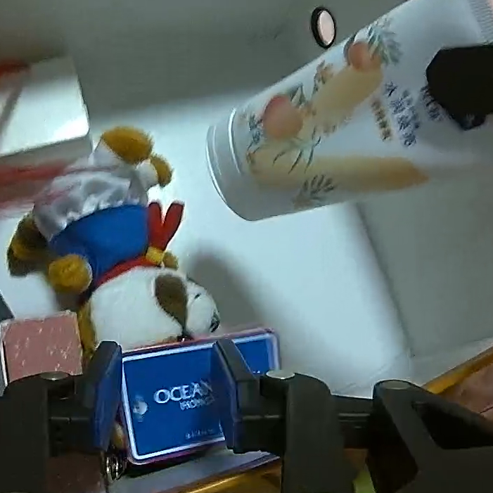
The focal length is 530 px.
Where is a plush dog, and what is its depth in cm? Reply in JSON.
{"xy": [125, 244], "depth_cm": 20.2}
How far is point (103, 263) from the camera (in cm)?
19.7
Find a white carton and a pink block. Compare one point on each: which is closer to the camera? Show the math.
White carton: pixel (47, 110), depth ≈ 24.5 cm
Pink block: pixel (41, 347), depth ≈ 15.1 cm
Compare the depths: 15.1 < 24.5
Answer: pink block
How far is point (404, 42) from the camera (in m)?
0.134
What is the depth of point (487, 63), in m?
0.112
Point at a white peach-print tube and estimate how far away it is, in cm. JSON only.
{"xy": [349, 118], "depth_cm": 15.2}
